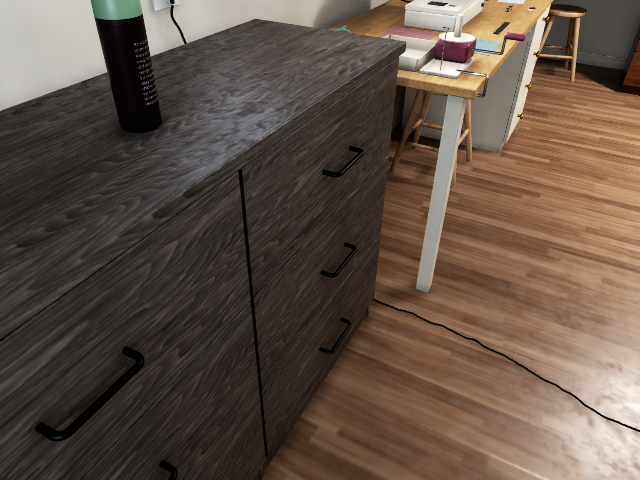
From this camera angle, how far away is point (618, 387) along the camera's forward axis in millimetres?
1472

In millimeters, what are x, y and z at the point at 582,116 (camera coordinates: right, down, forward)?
(1627, -766, 3110)

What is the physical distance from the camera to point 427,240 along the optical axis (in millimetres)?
1670

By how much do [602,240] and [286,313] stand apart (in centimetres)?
161.4

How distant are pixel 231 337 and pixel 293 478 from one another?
585 mm

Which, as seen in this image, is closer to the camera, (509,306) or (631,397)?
(631,397)

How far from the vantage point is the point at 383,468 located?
126.4 cm

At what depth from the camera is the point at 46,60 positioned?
94.8 centimetres

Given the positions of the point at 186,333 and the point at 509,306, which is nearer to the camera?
the point at 186,333

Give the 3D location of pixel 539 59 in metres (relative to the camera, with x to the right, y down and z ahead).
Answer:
(1.771, -1.456, 4.048)

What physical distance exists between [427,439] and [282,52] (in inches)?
40.68

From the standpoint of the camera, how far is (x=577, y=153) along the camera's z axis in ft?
8.854

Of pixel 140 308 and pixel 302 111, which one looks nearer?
pixel 140 308

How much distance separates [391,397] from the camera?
4.705ft

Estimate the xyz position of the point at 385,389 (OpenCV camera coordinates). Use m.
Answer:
(0.190, 0.434, 1.456)

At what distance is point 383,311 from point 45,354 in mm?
1309

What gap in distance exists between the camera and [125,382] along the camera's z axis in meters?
0.575

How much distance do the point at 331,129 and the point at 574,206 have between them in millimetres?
1732

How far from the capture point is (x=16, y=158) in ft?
2.236

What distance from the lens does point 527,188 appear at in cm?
239.3

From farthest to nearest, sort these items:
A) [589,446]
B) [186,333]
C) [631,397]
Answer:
[631,397] → [589,446] → [186,333]

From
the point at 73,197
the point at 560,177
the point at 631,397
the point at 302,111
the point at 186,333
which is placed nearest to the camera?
the point at 73,197

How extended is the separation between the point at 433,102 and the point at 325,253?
1.869 metres
